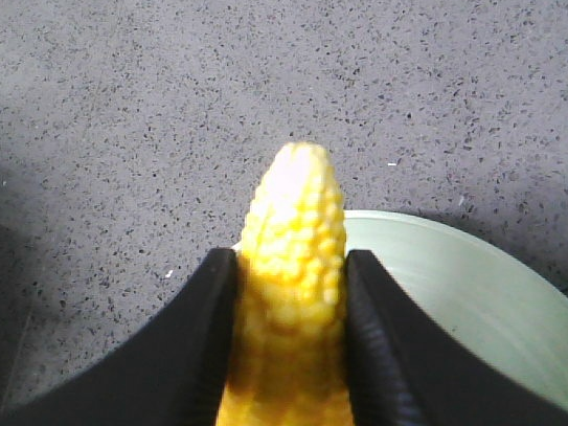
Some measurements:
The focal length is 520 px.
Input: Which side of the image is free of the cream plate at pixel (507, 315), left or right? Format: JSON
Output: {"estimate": "left"}
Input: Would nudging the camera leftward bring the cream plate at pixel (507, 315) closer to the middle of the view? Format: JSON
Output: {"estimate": "no"}
